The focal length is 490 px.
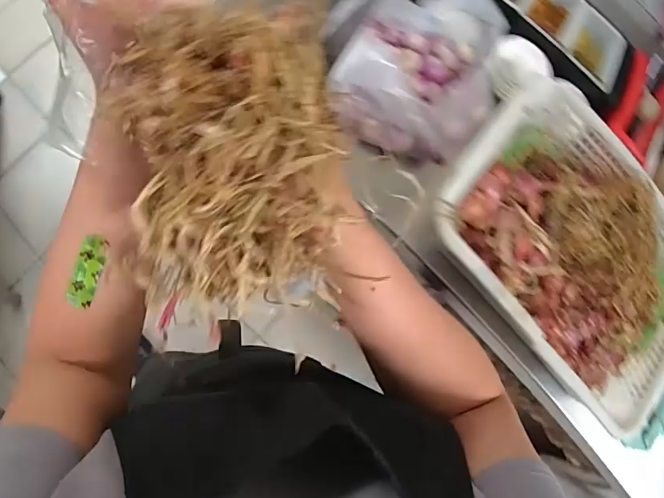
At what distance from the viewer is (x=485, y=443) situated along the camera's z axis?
0.322 m

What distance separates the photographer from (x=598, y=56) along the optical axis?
1.937 feet

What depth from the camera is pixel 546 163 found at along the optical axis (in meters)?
0.531

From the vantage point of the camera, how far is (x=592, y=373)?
0.488 metres

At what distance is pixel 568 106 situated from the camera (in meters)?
0.505

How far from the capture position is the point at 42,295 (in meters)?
0.291

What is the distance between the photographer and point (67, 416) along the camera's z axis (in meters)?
0.255

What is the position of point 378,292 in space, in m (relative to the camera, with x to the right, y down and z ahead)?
(0.031, 0.028, 0.320)

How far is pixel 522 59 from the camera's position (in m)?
0.546

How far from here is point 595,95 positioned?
1.770 ft
